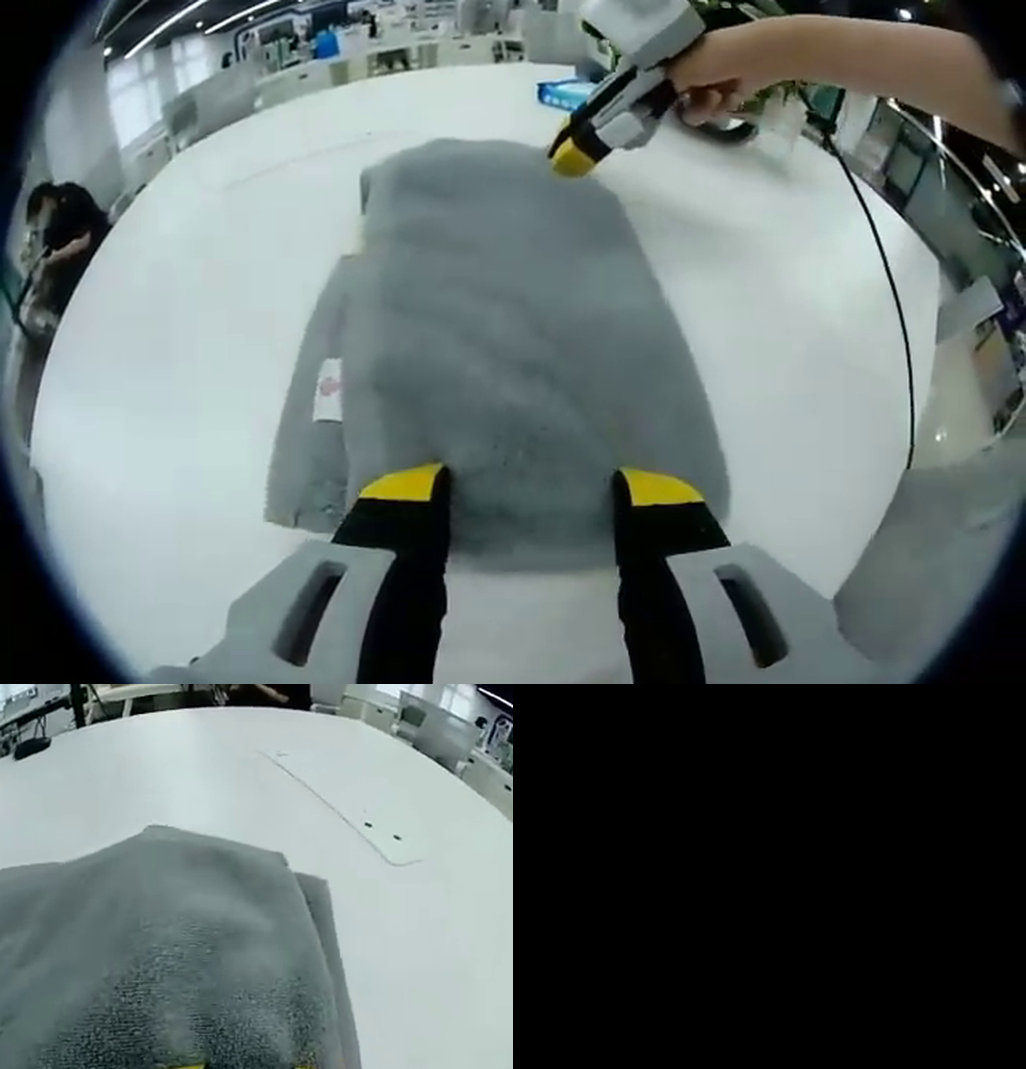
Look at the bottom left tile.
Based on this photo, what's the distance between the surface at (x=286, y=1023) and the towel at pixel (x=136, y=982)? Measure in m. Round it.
0.07 meters.
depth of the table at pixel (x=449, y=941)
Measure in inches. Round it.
7 inches.
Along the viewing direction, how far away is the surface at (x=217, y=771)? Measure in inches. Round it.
14 inches.
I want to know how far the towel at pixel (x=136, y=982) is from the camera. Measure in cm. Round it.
11 centimeters.
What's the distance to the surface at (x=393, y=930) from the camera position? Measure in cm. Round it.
19 centimeters.
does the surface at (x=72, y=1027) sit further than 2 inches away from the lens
Yes.
